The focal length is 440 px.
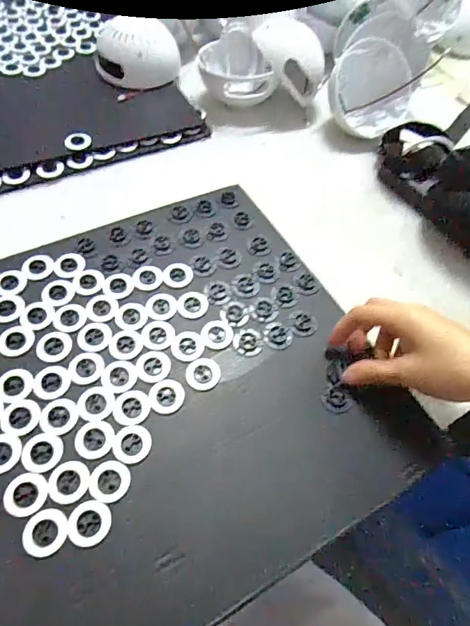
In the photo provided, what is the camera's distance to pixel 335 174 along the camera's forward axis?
0.548 m

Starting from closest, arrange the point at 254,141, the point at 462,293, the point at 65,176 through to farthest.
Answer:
the point at 462,293 → the point at 65,176 → the point at 254,141

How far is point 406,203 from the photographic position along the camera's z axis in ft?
1.704

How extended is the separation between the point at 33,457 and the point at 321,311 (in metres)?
0.277

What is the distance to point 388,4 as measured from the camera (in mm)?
586

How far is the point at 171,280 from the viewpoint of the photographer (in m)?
0.429

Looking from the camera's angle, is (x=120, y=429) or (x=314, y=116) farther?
(x=314, y=116)

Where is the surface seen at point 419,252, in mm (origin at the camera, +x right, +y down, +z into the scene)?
(205, -67, 489)

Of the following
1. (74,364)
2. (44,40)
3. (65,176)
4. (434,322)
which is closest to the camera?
(434,322)

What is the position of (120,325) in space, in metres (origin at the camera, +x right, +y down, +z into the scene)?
(-0.104, 0.011, 0.399)

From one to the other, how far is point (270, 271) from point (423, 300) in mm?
162

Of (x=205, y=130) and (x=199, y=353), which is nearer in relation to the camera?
(x=199, y=353)

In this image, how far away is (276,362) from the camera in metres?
0.393

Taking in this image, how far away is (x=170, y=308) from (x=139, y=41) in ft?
1.229

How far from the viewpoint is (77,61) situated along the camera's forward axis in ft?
1.991

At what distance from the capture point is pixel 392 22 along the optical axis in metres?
0.561

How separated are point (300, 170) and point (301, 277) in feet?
0.574

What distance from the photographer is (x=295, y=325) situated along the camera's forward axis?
0.413 metres

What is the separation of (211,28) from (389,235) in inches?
17.05

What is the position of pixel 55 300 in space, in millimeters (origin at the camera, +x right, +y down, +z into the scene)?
(-166, -11, 406)

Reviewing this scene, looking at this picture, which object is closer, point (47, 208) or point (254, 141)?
point (47, 208)

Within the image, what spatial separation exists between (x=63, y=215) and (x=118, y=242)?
7.6 centimetres

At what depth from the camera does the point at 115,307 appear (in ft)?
1.339
